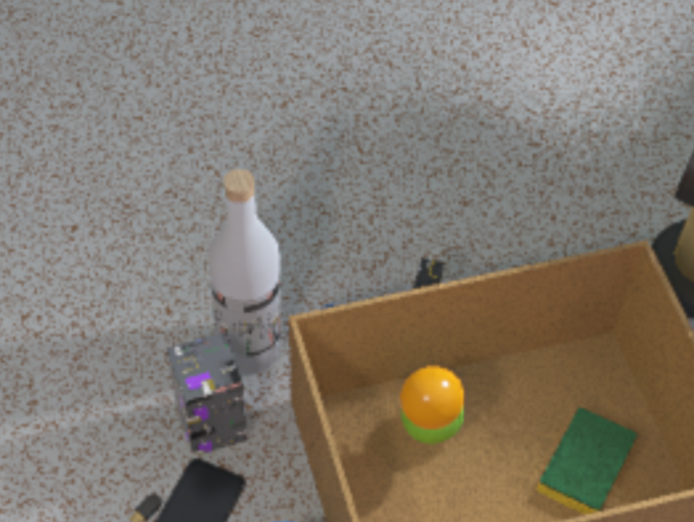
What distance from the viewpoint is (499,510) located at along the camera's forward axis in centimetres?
143.7

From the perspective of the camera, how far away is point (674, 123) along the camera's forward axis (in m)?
1.795

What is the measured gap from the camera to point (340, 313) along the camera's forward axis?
4.574 ft

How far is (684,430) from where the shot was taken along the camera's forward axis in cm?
143.6

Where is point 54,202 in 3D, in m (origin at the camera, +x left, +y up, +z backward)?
(0.375, 0.074, -1.686)

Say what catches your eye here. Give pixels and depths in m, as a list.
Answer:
- bottle (245,279): 1.389 m
- phone (189,520): 1.411 m

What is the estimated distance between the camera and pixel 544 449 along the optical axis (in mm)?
1485

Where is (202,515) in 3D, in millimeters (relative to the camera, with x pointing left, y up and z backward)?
(157, -277, -1415)

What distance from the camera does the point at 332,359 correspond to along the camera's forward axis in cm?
146.0

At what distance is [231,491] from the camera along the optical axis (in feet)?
4.705

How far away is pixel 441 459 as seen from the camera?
1472 millimetres

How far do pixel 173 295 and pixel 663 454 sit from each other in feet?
1.980
